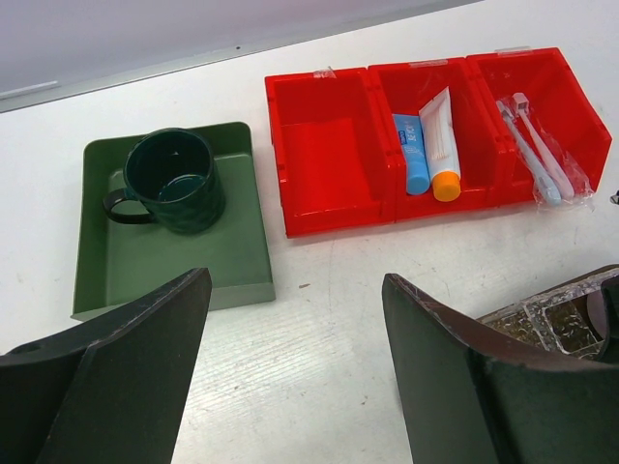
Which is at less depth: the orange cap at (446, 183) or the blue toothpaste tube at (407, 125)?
The orange cap.
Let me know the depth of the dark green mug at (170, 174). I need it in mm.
439 millimeters.
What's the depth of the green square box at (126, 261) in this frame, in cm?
41.8 centimeters.
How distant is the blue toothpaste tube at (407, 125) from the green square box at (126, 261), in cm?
36.7 centimeters.
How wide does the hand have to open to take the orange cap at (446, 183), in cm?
2.6 centimeters.
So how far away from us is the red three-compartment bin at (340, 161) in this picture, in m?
0.470 meters.
